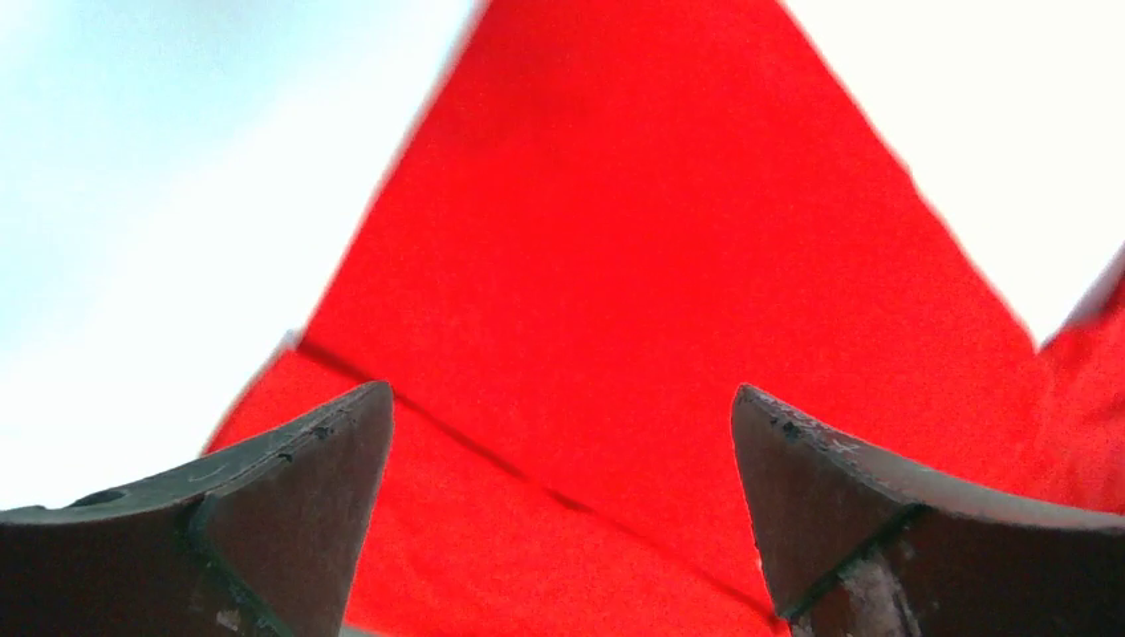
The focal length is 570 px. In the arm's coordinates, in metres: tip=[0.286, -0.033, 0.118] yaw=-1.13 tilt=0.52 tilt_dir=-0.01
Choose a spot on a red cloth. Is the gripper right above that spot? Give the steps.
Red cloth: pixel (650, 238)
Going straight down, the gripper lands at: (498, 270)
Error right in the image ≈ 0.069 m
Error up in the image ≈ 0.011 m
Image right, in the arm's axes = (cos(yaw), sin(yaw)) = (cos(-1.13), sin(-1.13)) = (0.427, -0.904)
Image up, in the arm's axes = (-sin(yaw), cos(yaw)) = (0.904, 0.427)
Move = error right × image right + error up × image up = 0.069 × (0.427, -0.904) + 0.011 × (0.904, 0.427) = (0.039, -0.058) m
Goal = tip + move = (0.286, -0.033) + (0.039, -0.058) = (0.325, -0.091) m
Distance to move = √(0.039² + (-0.058)²) = 0.070 m
Lined up (within 0.02 m)? 0.070 ≥ 0.02, so no
